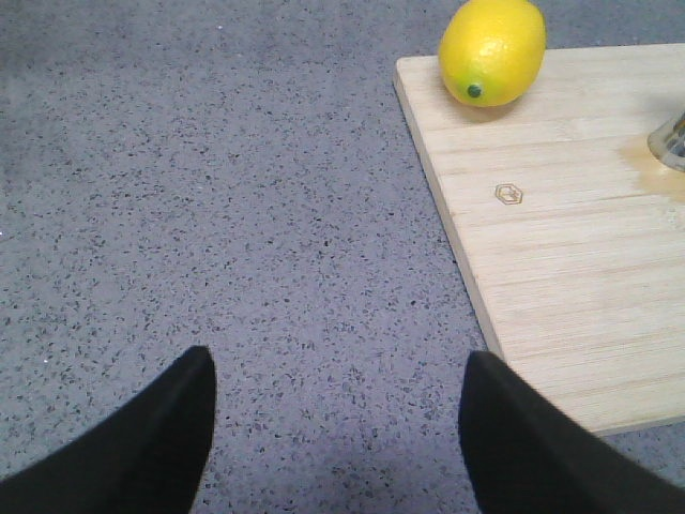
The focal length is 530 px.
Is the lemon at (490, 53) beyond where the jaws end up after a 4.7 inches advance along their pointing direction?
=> yes
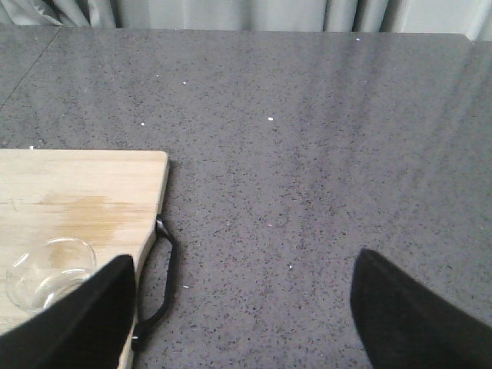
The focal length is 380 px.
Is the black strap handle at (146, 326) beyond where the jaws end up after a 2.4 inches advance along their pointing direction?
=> yes
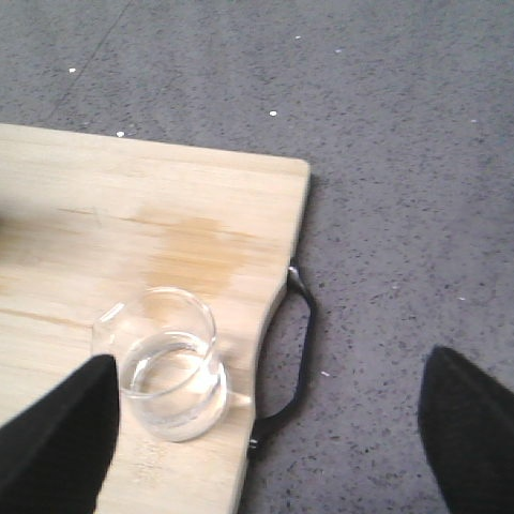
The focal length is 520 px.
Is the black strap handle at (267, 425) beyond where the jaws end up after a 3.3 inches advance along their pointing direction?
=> yes
